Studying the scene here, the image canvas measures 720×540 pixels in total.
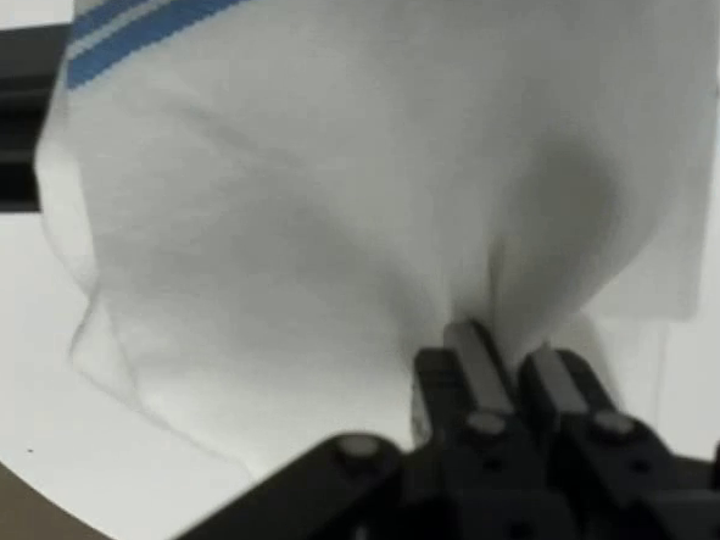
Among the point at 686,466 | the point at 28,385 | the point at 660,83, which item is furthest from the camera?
the point at 28,385

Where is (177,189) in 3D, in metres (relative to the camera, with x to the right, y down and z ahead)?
(-0.037, -0.016, 0.181)

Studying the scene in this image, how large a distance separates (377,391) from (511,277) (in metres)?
0.036

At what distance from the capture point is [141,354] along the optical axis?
0.187 meters

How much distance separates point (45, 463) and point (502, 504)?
1.801 ft

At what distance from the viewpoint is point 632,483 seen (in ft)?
0.382

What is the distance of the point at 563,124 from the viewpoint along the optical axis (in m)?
0.173

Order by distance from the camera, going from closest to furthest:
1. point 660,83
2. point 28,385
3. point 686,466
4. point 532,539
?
1. point 532,539
2. point 686,466
3. point 660,83
4. point 28,385

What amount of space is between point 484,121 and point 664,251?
4.3 cm

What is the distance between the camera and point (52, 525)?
1.709 meters

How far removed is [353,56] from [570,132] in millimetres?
44

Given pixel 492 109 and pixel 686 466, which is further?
pixel 492 109

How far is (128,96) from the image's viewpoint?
177 mm

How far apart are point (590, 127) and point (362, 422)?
0.241ft

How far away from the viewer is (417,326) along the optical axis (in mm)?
180

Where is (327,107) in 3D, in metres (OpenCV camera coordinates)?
(-0.007, -0.032, 0.178)

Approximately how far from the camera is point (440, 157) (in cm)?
17.7

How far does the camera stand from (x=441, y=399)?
0.485ft

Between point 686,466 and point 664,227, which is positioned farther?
point 664,227

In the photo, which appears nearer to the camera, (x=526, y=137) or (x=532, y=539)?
(x=532, y=539)

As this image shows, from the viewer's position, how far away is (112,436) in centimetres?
58.3

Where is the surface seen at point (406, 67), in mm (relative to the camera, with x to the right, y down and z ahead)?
(9, -39, 176)

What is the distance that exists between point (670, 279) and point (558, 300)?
2.8cm
